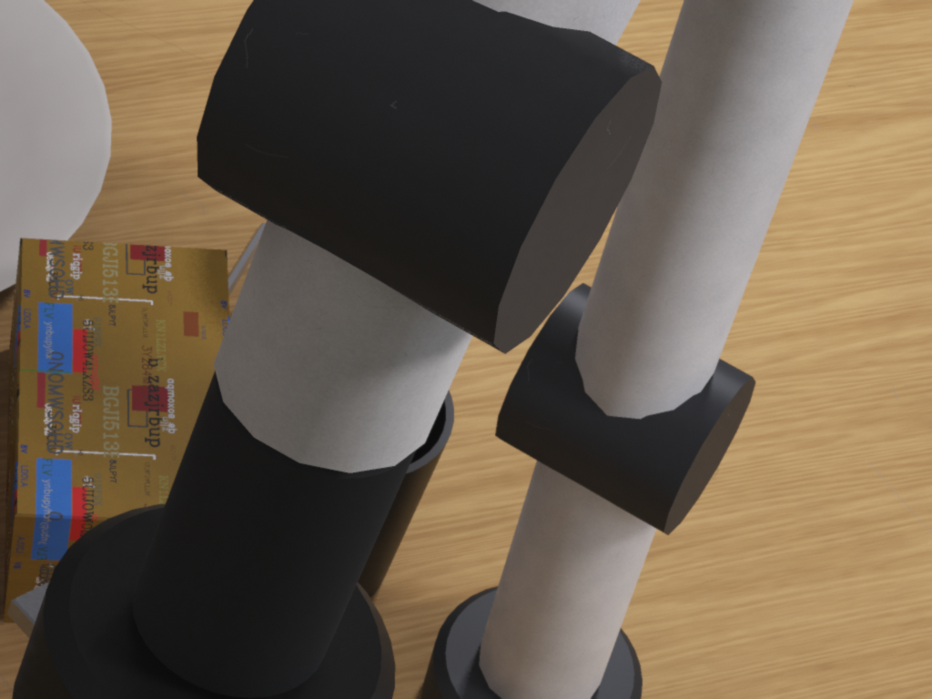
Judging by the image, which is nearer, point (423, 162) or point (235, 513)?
point (423, 162)

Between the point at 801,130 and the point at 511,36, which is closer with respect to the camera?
the point at 511,36

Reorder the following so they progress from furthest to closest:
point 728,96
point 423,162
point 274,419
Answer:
point 728,96
point 274,419
point 423,162

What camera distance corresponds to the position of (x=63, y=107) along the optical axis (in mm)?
1294

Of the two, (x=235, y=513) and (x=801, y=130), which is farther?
(x=801, y=130)

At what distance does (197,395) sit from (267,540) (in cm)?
52.6

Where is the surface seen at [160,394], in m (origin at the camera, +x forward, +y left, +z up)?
(1.138, 0.113, -0.017)

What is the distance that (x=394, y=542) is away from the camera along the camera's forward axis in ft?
3.763

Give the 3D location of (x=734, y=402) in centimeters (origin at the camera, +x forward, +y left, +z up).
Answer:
(99.9, -8.7, -1.7)

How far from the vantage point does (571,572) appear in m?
1.050

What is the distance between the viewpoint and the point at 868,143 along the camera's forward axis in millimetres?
1390

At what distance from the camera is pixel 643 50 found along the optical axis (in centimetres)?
140.4

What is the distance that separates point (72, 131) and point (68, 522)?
24.3 centimetres

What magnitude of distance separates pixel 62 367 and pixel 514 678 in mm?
203

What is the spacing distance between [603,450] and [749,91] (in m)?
0.157

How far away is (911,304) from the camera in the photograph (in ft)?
4.360

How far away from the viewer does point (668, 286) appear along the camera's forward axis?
944mm

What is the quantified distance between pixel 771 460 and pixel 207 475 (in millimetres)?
662

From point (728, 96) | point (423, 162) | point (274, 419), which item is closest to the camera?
point (423, 162)

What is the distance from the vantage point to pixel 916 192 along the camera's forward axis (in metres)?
1.375

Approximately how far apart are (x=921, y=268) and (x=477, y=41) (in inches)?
32.32

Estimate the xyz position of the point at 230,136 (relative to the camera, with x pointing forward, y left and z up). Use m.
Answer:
(0.557, 0.042, 0.038)

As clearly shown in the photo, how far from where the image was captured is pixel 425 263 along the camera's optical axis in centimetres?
55.0
